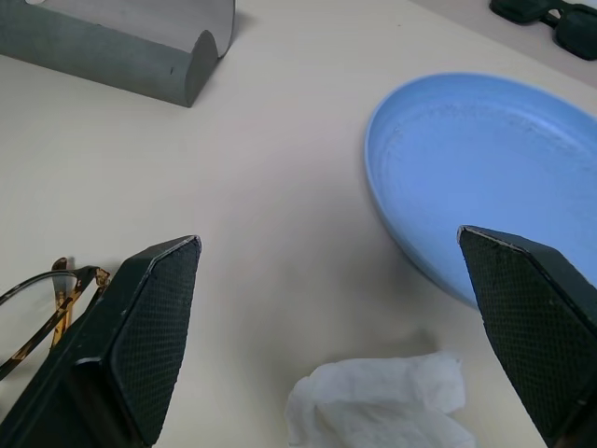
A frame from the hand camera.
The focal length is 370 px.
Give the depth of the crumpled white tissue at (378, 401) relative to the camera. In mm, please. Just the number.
140

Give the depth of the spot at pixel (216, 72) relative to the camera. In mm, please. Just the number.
265

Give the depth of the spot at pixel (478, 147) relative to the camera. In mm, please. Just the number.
256

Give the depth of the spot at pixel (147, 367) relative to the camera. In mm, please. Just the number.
67

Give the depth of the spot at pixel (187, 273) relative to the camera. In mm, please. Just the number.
90

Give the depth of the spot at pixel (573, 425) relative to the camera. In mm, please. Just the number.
62

